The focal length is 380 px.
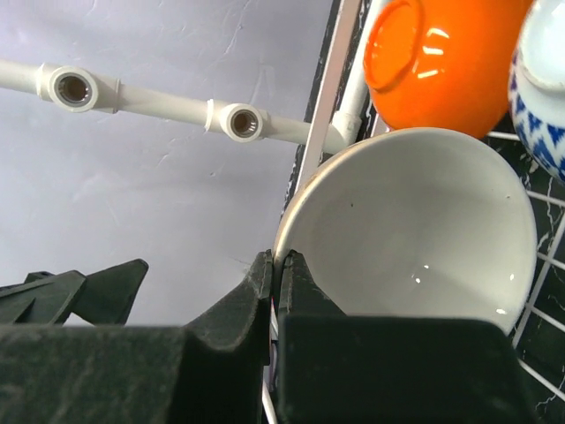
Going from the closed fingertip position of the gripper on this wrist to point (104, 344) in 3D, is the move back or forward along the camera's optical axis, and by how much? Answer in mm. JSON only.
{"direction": "back", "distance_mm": 116}

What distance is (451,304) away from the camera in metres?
0.174

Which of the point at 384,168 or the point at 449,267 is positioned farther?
the point at 449,267

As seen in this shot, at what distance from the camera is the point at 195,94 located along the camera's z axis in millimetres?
611

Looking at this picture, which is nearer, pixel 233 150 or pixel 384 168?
pixel 384 168

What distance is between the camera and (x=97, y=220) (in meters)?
0.639

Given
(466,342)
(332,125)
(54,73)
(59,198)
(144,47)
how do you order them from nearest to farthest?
(466,342)
(54,73)
(332,125)
(144,47)
(59,198)

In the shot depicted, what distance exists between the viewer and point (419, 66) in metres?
0.209

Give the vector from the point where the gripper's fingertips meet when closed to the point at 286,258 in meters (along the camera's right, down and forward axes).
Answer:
(0.002, -0.003, -0.016)

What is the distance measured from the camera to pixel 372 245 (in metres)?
0.179

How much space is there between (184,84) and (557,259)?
0.547 m

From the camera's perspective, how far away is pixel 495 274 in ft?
0.540

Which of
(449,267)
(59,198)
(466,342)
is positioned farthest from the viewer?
(59,198)

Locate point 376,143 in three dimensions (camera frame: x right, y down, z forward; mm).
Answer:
(36, -26, 143)

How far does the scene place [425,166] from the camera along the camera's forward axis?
0.156 metres

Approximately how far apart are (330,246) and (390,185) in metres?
0.038

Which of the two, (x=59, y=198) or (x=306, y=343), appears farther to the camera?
(x=59, y=198)

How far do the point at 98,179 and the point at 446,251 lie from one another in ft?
1.904

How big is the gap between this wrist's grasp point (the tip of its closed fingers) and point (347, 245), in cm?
4.1

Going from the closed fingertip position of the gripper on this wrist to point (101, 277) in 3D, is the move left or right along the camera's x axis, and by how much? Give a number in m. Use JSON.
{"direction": "left", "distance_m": 0.165}

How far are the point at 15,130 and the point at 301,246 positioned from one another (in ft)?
1.904

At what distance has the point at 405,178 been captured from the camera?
0.530 feet

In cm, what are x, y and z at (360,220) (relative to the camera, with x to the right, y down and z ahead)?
(3.6, 0.4, 17.3)

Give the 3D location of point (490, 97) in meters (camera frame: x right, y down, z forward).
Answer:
(0.113, -0.062, 0.202)

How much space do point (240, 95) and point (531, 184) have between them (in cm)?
48.6

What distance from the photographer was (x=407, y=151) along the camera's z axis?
0.149m

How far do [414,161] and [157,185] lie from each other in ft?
1.823
